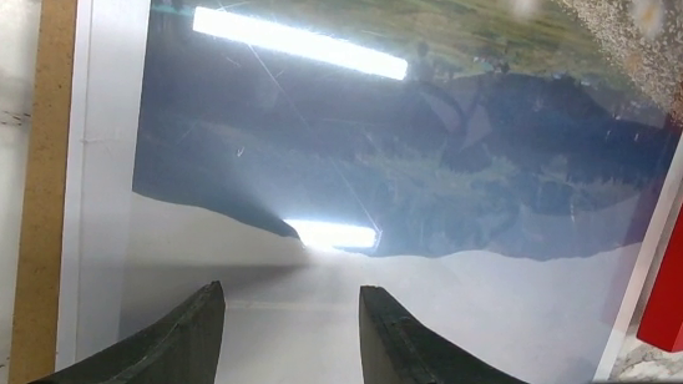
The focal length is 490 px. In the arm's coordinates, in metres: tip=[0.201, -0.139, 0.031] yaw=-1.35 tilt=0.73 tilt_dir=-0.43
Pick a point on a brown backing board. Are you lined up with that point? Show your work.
Brown backing board: pixel (33, 349)
Where the gripper would land if lowered straight down: (270, 278)
Offset right in the image ≈ -0.071 m
Offset up in the image ≈ -0.008 m
Image right, in the arm's axes = (cos(yaw), sin(yaw)) = (cos(-1.35), sin(-1.35)) = (0.219, -0.976)
Image up, in the arm's axes = (-sin(yaw), cos(yaw)) = (0.976, 0.219)
Move = offset right * image right + offset up * image up = -0.071 * (0.219, -0.976) + (-0.008) * (0.976, 0.219) = (-0.023, 0.068) m
Target = tip + move = (0.201, -0.139) + (-0.023, 0.068) = (0.178, -0.071) m
Distance to move = sqrt((-0.023)^2 + 0.068^2) = 0.072 m
Lined up (within 0.02 m)? 0.072 >= 0.02, so no
